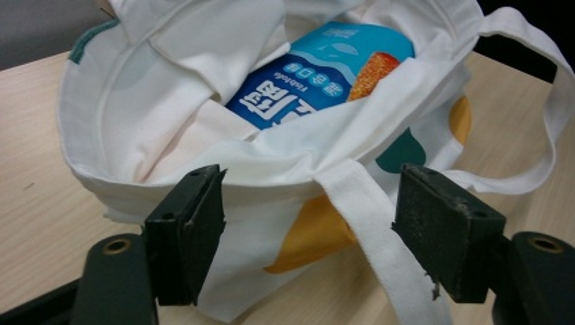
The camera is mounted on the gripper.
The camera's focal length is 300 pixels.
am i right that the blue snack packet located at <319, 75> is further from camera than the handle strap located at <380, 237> Yes
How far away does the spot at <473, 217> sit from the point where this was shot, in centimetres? Approximately 6.7 centimetres.
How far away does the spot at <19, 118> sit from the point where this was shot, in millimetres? It's about 314 millimetres away.
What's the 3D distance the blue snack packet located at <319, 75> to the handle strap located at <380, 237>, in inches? Approximately 6.6 inches.
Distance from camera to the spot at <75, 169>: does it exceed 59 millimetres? Yes
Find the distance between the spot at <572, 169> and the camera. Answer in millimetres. Around 336 millimetres.
